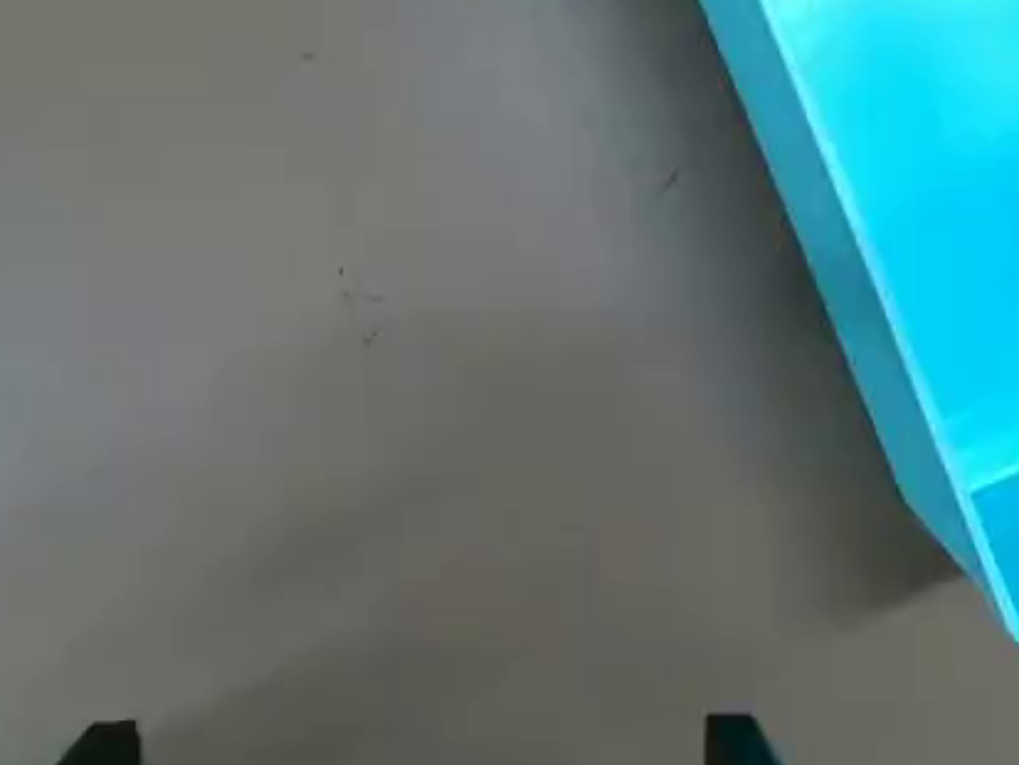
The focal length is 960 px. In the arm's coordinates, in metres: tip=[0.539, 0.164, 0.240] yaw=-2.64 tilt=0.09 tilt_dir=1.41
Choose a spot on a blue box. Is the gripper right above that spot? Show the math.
Blue box: pixel (988, 8)
Spot straight below the gripper: (495, 421)
Error right in the picture ≈ 0.179 m
Error up in the picture ≈ 0.153 m
Picture right, in the arm's axes = (cos(yaw), sin(yaw)) = (cos(-2.64), sin(-2.64)) = (-0.877, -0.481)
Picture up, in the arm's axes = (-sin(yaw), cos(yaw)) = (0.481, -0.877)
Move = error right × picture right + error up × picture up = 0.179 × (-0.877, -0.481) + 0.153 × (0.481, -0.877) = (-0.083, -0.220) m
Target = tip + move = (0.539, 0.164) + (-0.083, -0.220) = (0.456, -0.056) m
Distance to move = √((-0.083)² + (-0.220)²) = 0.235 m
Lined up (within 0.02 m)? 0.235 ≥ 0.02, so no
